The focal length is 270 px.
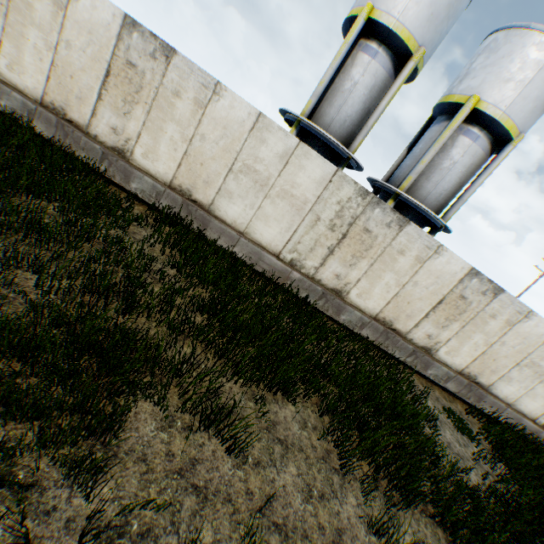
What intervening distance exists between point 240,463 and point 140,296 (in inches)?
118

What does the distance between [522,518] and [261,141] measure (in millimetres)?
9798

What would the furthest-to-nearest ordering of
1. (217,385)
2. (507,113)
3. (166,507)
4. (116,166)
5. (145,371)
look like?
(507,113)
(116,166)
(217,385)
(145,371)
(166,507)

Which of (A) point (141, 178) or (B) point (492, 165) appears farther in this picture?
(B) point (492, 165)

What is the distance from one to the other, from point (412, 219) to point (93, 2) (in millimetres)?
13890

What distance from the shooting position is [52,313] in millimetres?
3346

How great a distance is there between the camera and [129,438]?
9.27ft

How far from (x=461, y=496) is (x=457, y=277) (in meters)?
5.43

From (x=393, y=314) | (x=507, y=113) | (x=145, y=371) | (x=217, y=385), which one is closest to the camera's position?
(x=145, y=371)

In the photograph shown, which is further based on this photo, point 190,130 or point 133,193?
point 133,193

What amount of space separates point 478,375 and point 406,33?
512 inches

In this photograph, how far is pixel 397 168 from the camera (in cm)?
1548

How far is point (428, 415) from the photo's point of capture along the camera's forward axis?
22.6ft

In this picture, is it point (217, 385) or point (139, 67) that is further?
point (139, 67)

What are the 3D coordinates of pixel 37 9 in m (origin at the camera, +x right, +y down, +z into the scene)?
(-5.45, -6.10, 6.33)

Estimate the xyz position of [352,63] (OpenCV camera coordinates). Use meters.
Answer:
(3.42, -8.88, 11.58)

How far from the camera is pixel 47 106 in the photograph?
704 cm

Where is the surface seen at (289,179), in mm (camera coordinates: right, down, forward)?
(471, -2491, 7348)

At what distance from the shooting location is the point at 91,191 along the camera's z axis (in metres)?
5.91

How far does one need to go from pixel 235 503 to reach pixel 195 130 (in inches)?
298

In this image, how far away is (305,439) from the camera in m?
4.16

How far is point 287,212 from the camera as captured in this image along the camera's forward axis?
765cm

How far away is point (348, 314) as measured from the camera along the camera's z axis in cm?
862
